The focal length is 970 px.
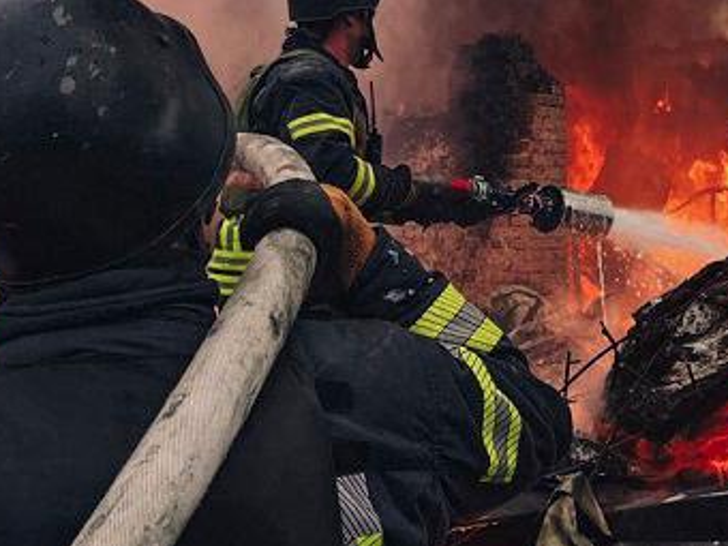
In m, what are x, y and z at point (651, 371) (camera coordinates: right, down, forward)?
(1.37, 0.48, 4.49)

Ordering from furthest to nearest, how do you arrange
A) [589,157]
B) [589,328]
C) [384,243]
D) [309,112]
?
[589,157]
[589,328]
[309,112]
[384,243]

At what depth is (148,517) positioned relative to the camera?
1108mm

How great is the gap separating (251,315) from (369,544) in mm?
350

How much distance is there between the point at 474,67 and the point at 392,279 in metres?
9.24

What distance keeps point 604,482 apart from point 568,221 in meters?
1.52

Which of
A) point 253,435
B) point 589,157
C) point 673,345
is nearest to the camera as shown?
point 253,435

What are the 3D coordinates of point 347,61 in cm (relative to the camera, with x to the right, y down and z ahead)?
(-7, -98, 450)

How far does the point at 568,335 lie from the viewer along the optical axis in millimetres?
9292

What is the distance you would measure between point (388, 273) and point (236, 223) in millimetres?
271

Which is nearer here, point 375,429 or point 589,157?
point 375,429

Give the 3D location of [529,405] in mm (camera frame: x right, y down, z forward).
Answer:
(270, 215, 1568)

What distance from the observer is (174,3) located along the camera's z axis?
14.3 m

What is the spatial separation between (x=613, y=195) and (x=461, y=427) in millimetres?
14466

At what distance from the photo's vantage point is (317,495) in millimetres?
1260

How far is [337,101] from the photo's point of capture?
3.87 metres

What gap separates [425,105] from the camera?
12.6m

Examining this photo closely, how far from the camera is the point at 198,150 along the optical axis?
1.41m

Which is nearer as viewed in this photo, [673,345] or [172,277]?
[172,277]

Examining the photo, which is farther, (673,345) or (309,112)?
(673,345)

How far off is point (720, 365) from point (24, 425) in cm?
371

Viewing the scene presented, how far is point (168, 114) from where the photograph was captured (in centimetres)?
138

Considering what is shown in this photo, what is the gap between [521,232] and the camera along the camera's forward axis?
1045 cm
